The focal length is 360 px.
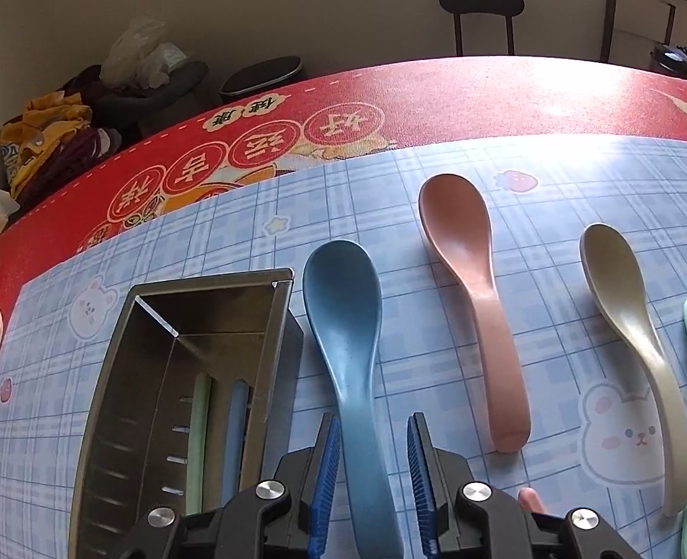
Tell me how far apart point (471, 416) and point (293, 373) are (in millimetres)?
80

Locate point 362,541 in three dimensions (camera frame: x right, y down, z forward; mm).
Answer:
(5, 90, 102)

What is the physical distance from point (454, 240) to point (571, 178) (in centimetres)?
11.8

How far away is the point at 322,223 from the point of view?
0.736ft

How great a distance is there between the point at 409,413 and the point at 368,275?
66 millimetres

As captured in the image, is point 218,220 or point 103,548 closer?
point 103,548

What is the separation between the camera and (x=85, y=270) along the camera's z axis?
0.884 feet

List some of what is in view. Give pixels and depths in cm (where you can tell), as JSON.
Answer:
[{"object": "metal utensil holder", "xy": [198, 380], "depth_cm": 17.0}, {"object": "black chair", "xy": [483, 3]}, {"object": "red cloth", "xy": [492, 91], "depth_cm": 30.4}]

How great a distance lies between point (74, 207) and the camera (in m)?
0.37

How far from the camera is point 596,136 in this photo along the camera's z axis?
23.9 cm

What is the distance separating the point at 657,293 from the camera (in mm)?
147

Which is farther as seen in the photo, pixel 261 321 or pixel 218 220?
pixel 218 220

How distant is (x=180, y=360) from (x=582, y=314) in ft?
0.70

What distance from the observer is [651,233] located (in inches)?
6.73

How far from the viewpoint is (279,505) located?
70 millimetres

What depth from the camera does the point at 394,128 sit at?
283 millimetres

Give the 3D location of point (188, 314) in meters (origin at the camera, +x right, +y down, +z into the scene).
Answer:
(-0.081, 0.016, 0.176)

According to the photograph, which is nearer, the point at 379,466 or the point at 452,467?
the point at 452,467
